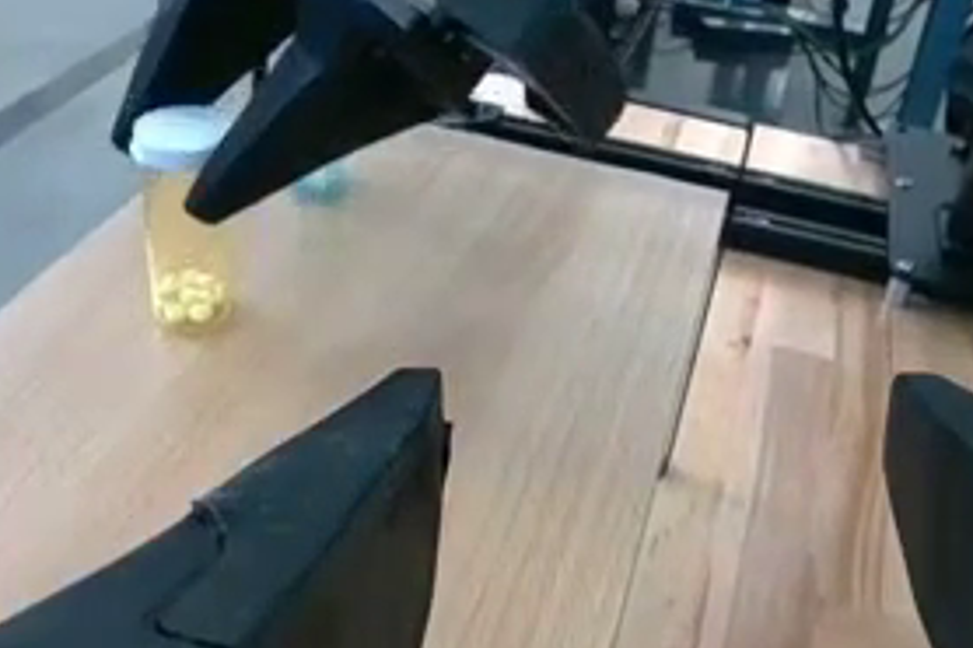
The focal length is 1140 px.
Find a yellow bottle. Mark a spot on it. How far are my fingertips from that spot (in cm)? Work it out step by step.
Where the fingertips would meet: pixel (690, 429), depth ≈ 11.0 cm
Yellow bottle: pixel (176, 131), depth ≈ 30.2 cm
Ahead = object depth - fingertip depth = 30.2 - 11.0 = 19.2 cm
Right of the fingertips ≈ -11.9 cm
Down from the fingertips ≈ -4.6 cm
Total distance = √(ahead² + right² + down²) = √(19.2² + (-11.9)² + (-4.6)²) = 23.1 cm
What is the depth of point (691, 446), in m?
0.532
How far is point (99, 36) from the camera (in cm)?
277.8
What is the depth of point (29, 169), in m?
2.230
